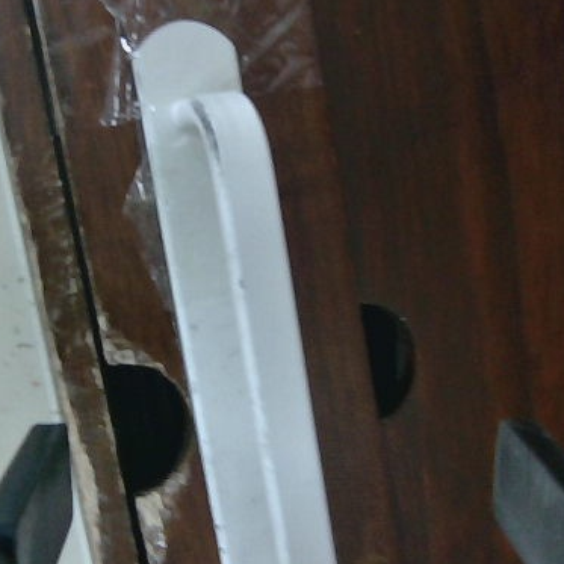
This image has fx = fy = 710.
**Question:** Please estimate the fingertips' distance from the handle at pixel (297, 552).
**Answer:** 3.9 centimetres

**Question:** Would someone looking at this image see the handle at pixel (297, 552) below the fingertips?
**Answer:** yes

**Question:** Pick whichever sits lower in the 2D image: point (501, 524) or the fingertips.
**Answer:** point (501, 524)

